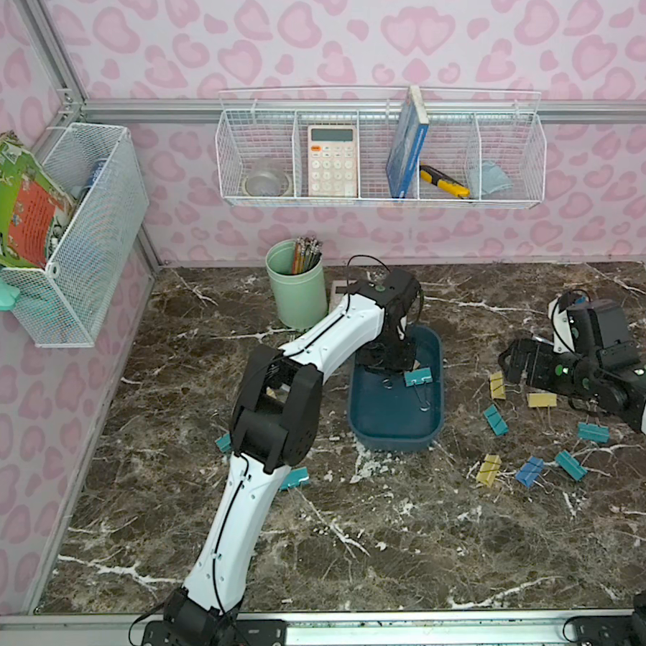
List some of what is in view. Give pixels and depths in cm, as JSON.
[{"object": "yellow binder clip", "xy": [491, 463], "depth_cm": 91.0}, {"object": "blue binder clip held", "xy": [527, 473], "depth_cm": 89.6}, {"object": "teal binder clip", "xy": [499, 425], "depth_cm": 95.7}, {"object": "clear tape roll", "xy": [257, 183], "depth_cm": 98.6}, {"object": "green red booklet", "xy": [19, 213], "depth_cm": 74.9}, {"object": "blue book in basket", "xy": [407, 147], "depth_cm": 89.2}]
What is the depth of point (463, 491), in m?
0.89
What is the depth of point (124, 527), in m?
0.86
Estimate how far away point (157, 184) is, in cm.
111.0
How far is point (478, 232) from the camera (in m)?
1.21
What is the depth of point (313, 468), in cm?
92.3
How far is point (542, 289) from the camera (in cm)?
118.4
